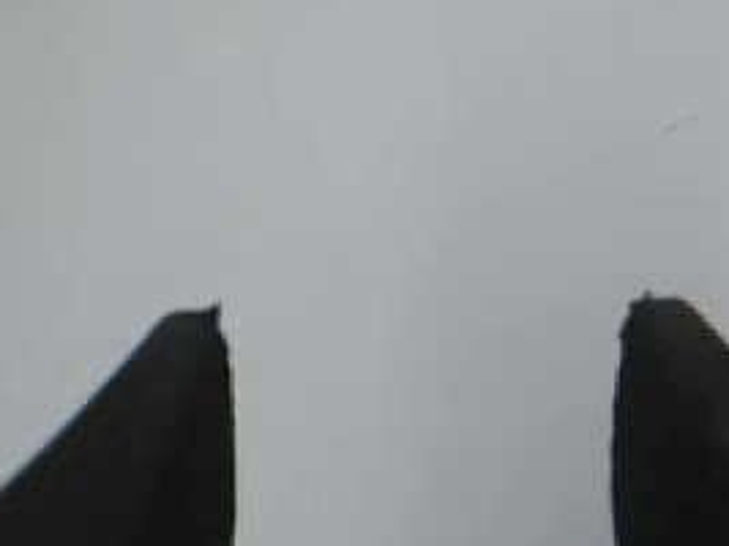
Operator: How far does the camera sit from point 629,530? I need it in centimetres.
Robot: 11.7 cm.
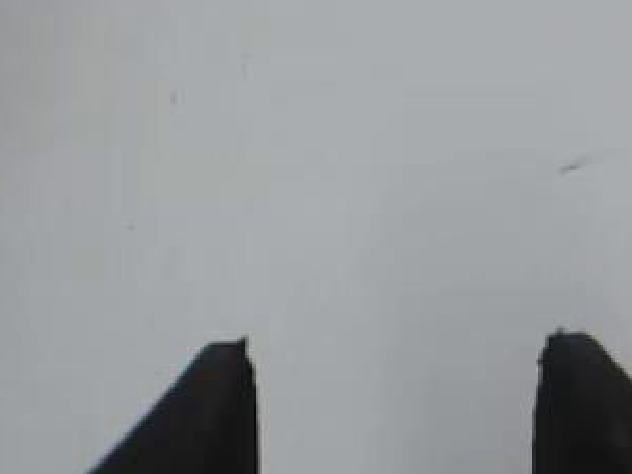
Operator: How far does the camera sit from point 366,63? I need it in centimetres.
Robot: 40.9 cm.
